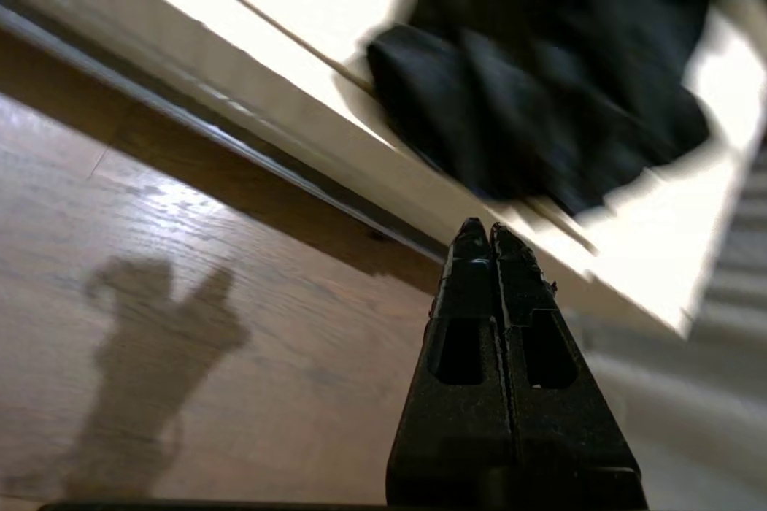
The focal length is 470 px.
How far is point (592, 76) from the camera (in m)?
0.216
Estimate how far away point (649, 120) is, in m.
0.222
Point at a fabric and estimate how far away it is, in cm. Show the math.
Pixel: (537, 101)
Edges: (384, 107), (698, 107)
Size in pixels = 698 - 384 = 314 px
Actual size ≈ 15.8 cm
Depth = focal length × actual size / size in pixels = 470 × 15.8 / 314 = 23.6 cm
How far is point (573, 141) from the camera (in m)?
0.232
